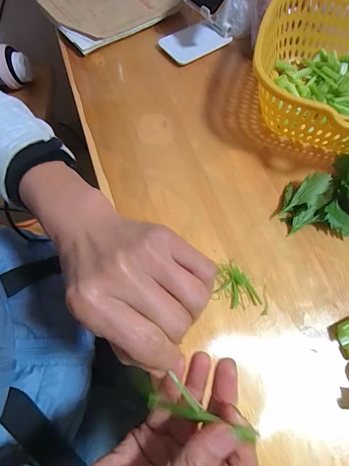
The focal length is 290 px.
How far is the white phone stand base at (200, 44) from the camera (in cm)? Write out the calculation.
Opposite edges: (174, 62), (230, 36)
Physical size ≈ 9.7 cm
Size in the image = √((230 − 174)² + (62 − 36)²) = 62 px
Depth = focal length × physical size / size in the image = 290 × 9.7 / 62 = 45.4 cm
